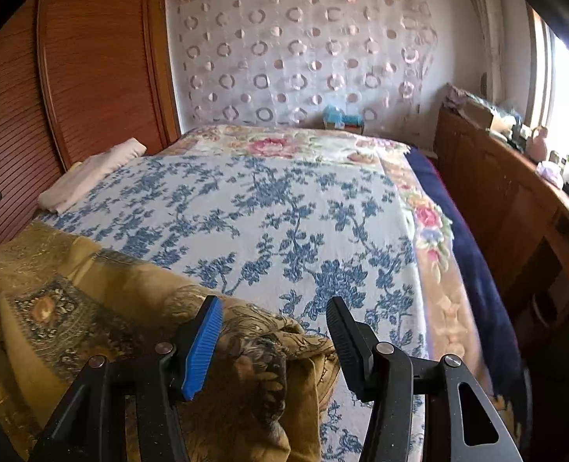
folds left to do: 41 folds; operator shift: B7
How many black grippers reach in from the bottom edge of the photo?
There are two black grippers.
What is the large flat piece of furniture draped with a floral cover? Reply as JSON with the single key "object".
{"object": "bed"}
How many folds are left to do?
41 folds
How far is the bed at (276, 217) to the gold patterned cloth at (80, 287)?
around 9.1 inches
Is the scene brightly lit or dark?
Brightly lit
